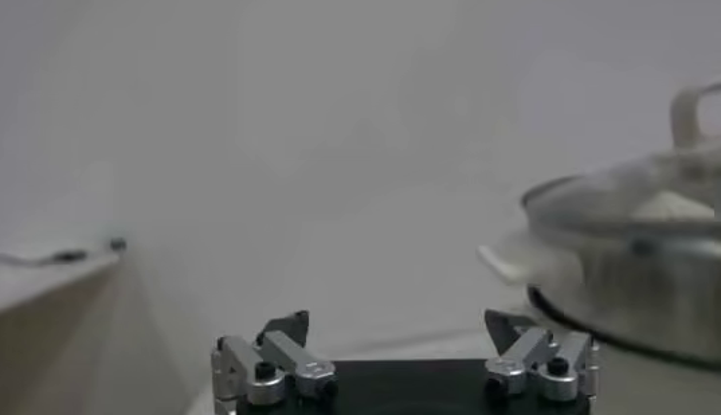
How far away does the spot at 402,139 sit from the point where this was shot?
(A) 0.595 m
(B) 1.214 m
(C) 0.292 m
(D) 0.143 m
(A)
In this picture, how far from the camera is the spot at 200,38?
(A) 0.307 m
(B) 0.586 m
(B)
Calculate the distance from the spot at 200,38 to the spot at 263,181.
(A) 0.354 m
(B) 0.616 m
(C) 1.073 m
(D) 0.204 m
(D)
